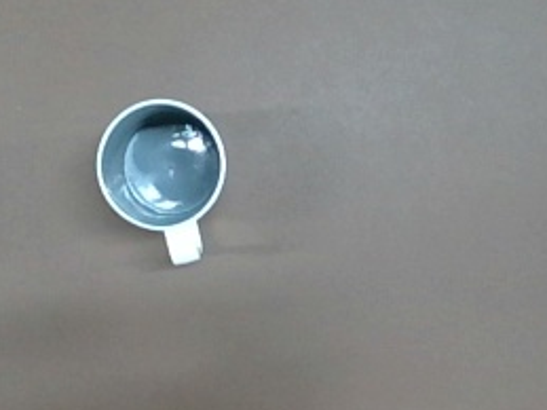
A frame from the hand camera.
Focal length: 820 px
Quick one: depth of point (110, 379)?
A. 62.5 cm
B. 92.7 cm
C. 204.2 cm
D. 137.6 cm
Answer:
A
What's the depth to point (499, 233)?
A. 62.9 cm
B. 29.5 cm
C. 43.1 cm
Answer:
A
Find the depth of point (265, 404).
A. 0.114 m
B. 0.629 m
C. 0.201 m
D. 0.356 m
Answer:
B
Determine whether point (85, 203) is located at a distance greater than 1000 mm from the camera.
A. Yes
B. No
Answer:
B
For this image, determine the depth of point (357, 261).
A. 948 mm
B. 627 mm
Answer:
B
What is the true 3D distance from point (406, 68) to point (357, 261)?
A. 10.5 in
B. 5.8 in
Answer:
B
